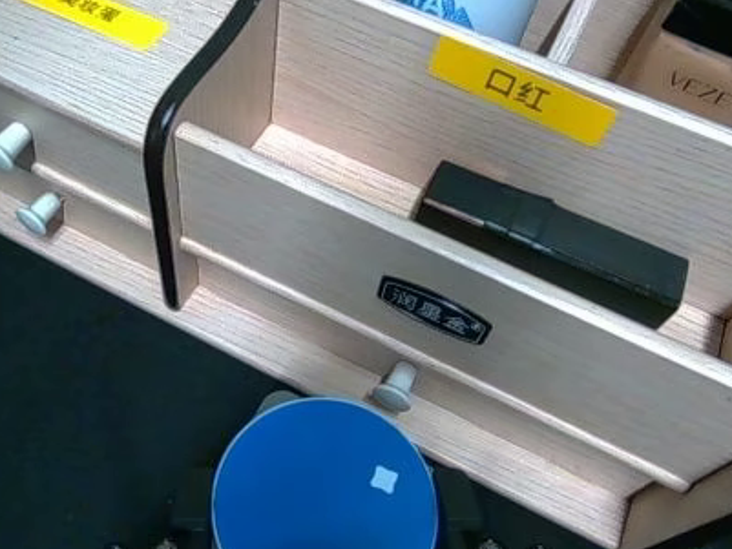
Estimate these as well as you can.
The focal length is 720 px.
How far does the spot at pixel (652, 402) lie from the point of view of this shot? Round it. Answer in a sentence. I'd estimate 18 cm.
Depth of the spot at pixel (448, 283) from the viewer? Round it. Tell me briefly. Approximately 18 cm.
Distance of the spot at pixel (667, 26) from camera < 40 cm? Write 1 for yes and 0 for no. 1
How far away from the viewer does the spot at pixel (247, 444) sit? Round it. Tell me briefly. About 18 cm.
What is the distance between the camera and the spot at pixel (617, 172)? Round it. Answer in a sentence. Its depth is about 20 cm.
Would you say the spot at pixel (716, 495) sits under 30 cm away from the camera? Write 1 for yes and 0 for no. 1
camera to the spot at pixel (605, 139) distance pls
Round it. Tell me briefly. Around 20 cm.
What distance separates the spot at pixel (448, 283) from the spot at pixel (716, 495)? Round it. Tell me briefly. Looks like 8 cm.
